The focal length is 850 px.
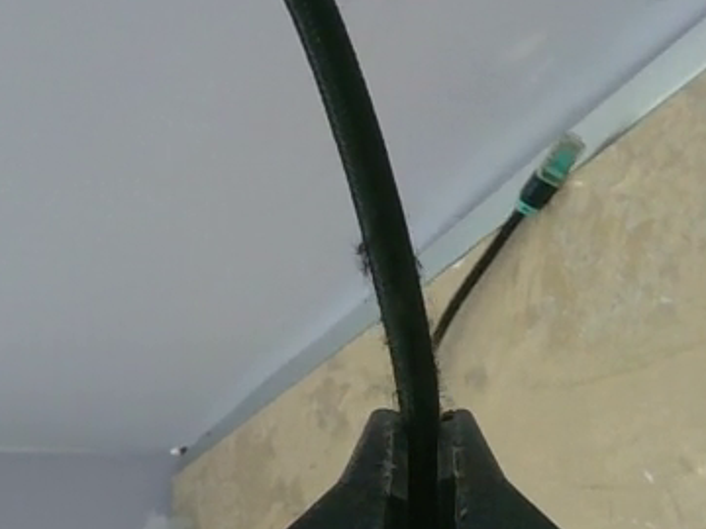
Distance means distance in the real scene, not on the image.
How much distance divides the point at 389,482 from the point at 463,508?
0.043 ft

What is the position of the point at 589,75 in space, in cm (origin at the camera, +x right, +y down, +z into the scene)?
(10.7, -8.5, 38.2)

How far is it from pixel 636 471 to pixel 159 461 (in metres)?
0.88

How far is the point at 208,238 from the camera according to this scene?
1.723 ft

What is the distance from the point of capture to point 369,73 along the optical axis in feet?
1.24

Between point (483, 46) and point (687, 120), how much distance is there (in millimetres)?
90

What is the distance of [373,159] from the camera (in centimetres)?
11.7

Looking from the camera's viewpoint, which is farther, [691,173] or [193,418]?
[193,418]

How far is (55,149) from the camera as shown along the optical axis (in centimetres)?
43.0

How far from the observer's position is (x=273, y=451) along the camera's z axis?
0.72 meters

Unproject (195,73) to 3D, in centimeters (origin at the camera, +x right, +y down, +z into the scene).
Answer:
(-6.5, -8.0, 37.7)

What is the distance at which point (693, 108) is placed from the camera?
324 millimetres

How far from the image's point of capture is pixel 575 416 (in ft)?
1.20

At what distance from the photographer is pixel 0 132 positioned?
16.34 inches

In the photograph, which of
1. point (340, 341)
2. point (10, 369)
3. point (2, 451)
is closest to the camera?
point (340, 341)

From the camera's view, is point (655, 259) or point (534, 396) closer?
point (655, 259)

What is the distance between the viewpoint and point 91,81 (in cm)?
38.2

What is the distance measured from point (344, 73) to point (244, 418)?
741mm

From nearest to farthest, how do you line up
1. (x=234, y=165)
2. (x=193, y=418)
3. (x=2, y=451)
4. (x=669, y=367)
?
(x=669, y=367) < (x=234, y=165) < (x=193, y=418) < (x=2, y=451)

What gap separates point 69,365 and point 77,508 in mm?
379

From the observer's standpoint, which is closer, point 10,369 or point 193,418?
point 10,369

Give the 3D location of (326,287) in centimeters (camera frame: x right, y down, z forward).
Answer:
(-1.7, 1.7, 60.2)

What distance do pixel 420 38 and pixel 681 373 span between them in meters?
0.17
